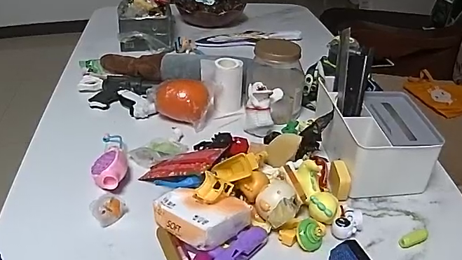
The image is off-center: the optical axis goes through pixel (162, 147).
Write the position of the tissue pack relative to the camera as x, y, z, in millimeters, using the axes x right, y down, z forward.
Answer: (42, 118, 562)
